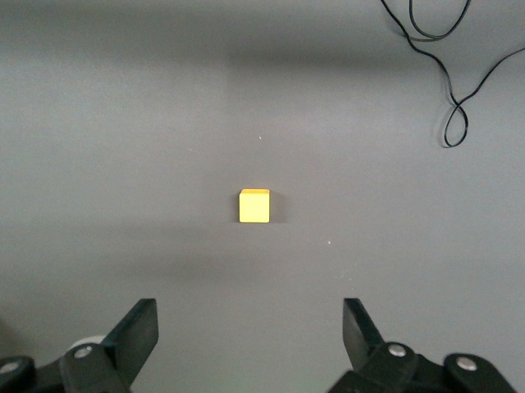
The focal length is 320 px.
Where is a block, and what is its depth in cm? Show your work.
Position in the image: (254, 200)
Endpoints: (239, 205), (269, 205)
Apparent span = 269 - 239 = 30 px
True span: about 5.0 cm
Distance from the camera = focal length * true span / apparent span = 320 * 5.0 / 30 = 53.3 cm
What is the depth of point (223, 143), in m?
0.580
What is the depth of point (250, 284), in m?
0.626
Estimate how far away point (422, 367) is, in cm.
10.1
